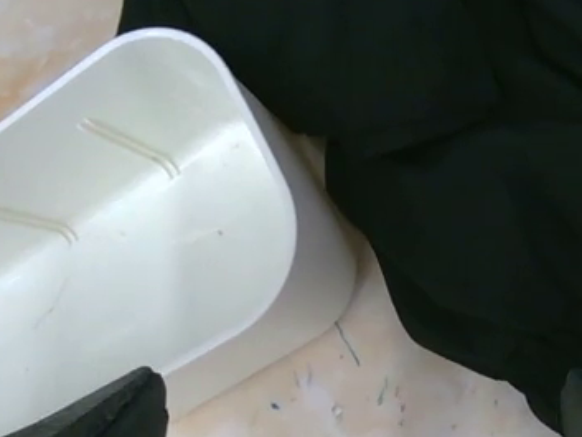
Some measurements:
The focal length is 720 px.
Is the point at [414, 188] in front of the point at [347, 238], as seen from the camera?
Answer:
yes
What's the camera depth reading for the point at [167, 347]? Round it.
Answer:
30 centimetres
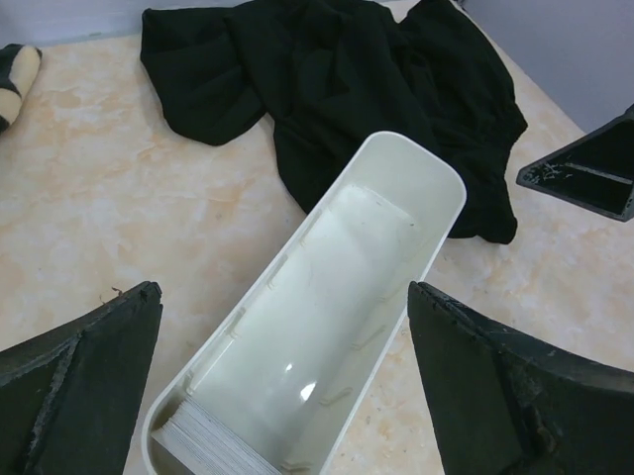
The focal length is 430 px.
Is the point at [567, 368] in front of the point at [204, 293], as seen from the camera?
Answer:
yes
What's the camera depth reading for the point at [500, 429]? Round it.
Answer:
9 centimetres
